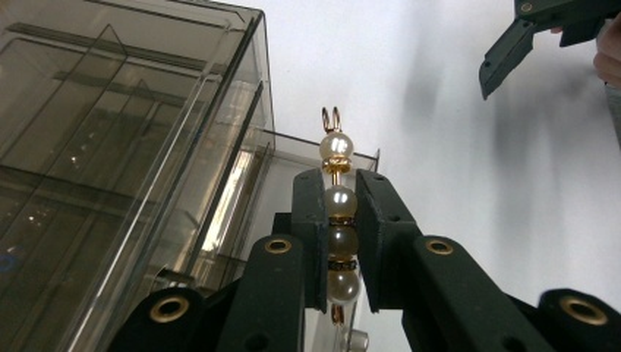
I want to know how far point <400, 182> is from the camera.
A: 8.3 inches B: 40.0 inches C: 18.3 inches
A

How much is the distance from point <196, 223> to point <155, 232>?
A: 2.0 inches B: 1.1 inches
B

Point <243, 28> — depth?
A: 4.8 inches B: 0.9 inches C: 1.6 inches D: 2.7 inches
A

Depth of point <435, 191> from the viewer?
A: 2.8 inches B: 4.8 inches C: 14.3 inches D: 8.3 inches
D

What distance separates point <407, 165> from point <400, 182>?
0.6 inches

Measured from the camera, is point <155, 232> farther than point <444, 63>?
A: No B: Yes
A

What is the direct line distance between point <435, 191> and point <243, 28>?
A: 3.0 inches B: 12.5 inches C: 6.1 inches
C

